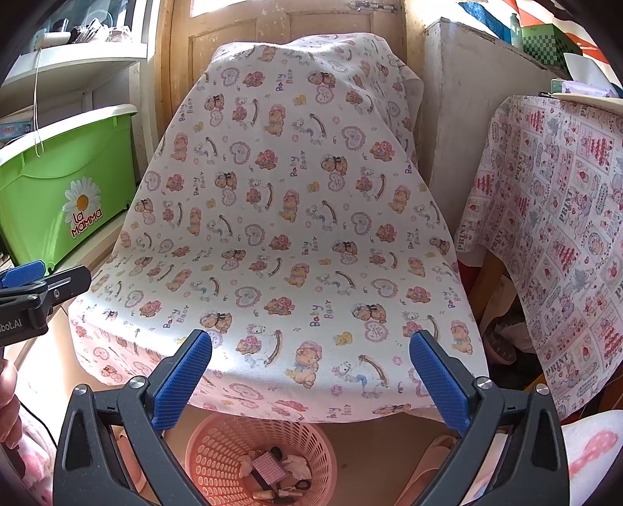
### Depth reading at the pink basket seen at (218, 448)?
33.3 centimeters

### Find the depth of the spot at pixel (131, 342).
20.7 centimeters

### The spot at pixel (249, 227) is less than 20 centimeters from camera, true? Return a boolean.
false

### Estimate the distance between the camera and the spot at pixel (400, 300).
27.0 centimeters

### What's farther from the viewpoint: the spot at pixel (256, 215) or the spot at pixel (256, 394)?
the spot at pixel (256, 215)

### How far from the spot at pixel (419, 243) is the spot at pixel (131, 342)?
43.9 centimeters

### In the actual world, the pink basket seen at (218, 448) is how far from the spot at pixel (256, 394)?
29.9 centimeters

